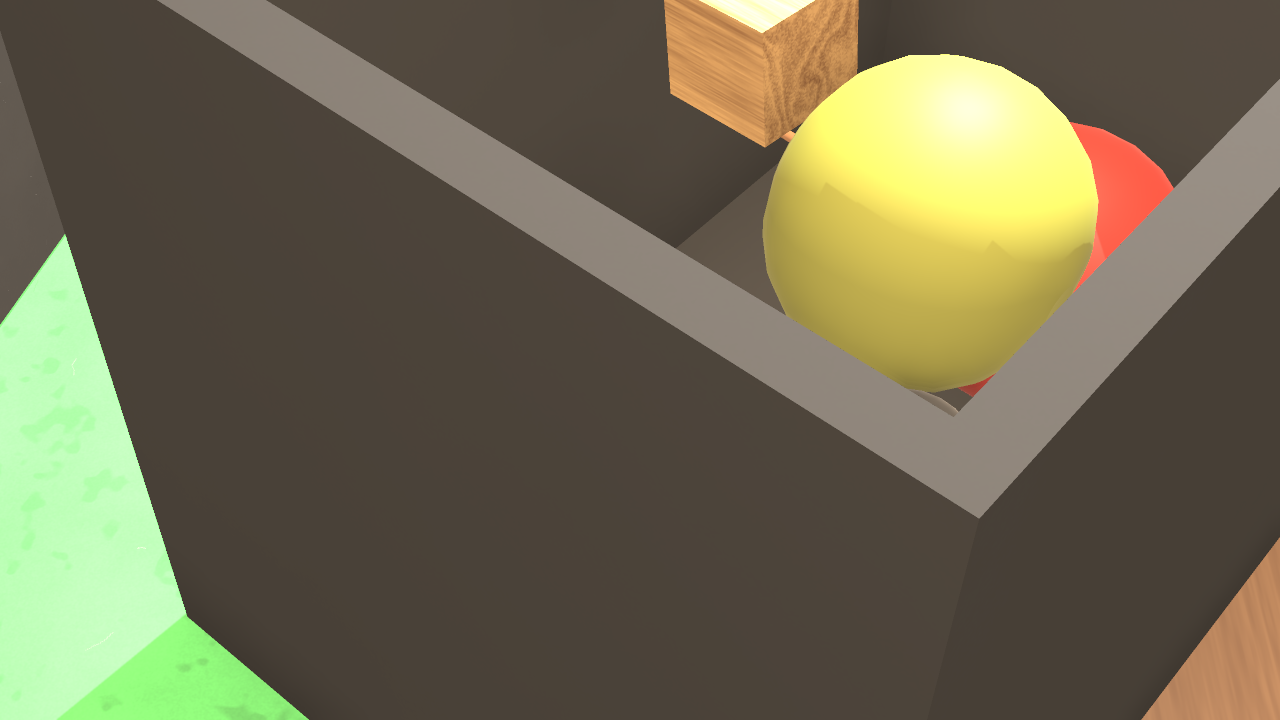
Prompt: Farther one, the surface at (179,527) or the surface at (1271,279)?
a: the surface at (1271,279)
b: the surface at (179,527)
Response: b: the surface at (179,527)

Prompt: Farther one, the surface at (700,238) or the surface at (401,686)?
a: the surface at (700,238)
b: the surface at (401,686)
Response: a: the surface at (700,238)

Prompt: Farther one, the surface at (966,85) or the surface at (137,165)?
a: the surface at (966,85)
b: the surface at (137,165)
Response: a: the surface at (966,85)

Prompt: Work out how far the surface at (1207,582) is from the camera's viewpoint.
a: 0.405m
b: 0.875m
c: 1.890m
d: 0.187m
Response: a: 0.405m

